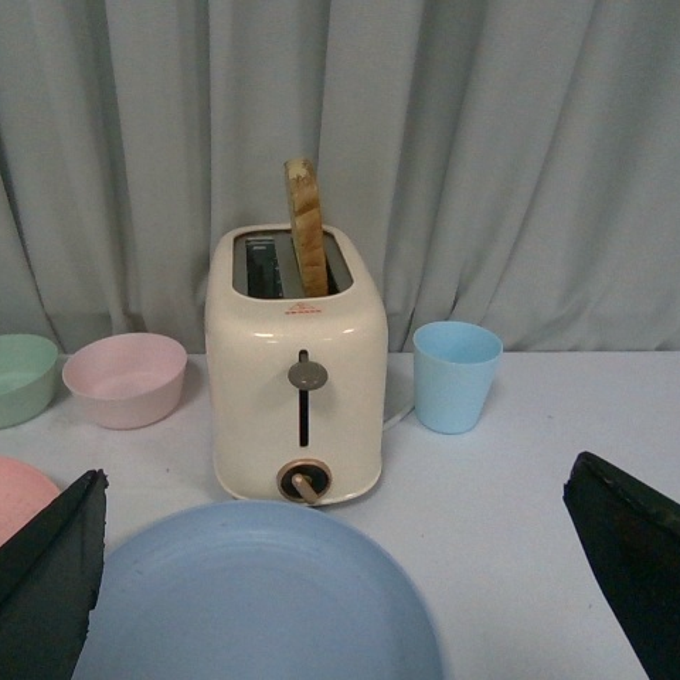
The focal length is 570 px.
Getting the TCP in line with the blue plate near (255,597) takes two centimetres left and twenty-five centimetres down.
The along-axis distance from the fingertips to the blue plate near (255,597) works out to sixteen centimetres.
